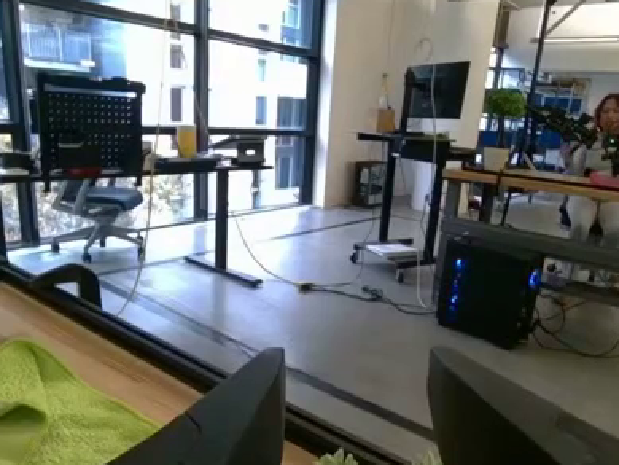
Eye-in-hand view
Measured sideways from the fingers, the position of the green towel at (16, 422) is 23.6 centimeters to the left.
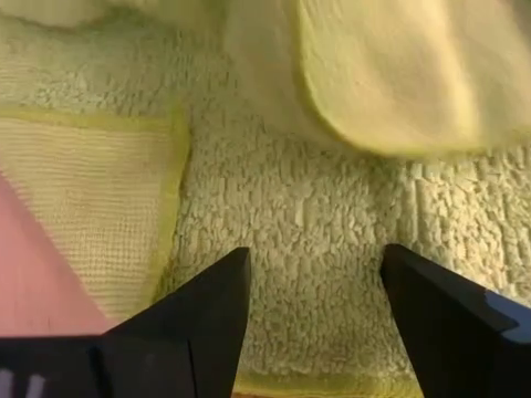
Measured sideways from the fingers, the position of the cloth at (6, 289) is 9.9 centimeters to the left.
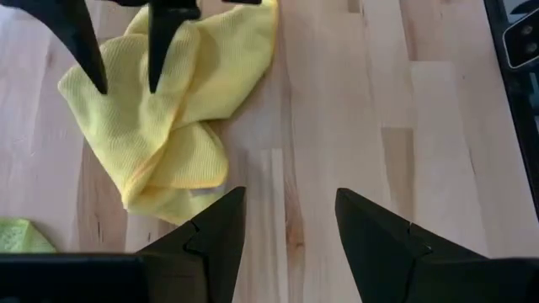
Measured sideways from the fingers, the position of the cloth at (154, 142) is 10.0 centimeters to the left.
